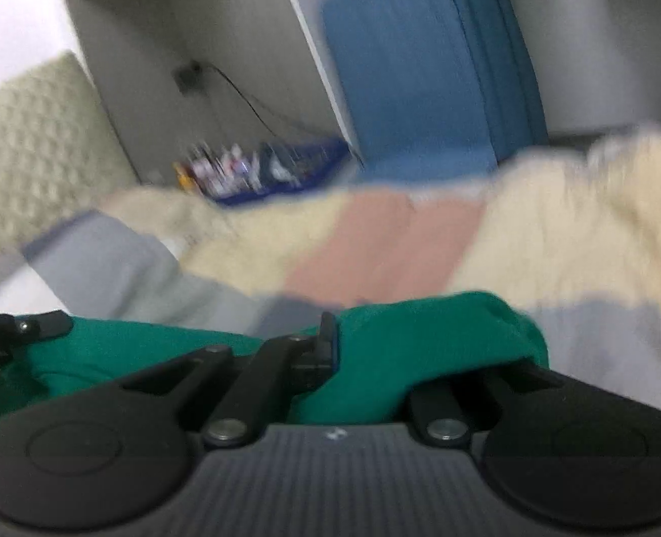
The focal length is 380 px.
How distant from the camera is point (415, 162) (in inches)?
41.43

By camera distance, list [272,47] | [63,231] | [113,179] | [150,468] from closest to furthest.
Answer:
[150,468] < [63,231] < [113,179] < [272,47]

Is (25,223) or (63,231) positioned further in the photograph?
(25,223)

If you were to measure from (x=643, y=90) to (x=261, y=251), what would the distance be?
1990 mm

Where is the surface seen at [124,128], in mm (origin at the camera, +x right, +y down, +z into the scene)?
(-651, -424, 990)

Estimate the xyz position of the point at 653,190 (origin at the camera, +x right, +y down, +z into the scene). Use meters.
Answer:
(0.289, -0.062, 0.238)

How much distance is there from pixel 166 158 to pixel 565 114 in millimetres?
1831

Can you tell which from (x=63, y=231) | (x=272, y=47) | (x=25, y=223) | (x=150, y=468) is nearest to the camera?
(x=150, y=468)

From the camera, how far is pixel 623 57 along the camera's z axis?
1.183 m

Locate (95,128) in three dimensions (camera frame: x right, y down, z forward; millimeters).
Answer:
(-642, -365, 825)

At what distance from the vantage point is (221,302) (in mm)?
431

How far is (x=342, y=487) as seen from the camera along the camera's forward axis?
4.8cm

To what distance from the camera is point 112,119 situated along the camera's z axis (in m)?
0.954

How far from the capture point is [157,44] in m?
1.052

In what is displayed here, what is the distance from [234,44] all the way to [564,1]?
4.989 ft

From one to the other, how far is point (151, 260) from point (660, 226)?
60.3cm

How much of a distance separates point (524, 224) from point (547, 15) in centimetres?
172.5

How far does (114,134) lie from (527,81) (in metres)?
1.727

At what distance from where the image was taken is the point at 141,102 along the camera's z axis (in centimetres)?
103.3

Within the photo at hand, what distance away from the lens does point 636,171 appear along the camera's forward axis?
0.851 feet

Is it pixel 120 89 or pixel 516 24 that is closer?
pixel 120 89

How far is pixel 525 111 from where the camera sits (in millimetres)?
1491

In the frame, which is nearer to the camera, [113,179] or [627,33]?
[113,179]
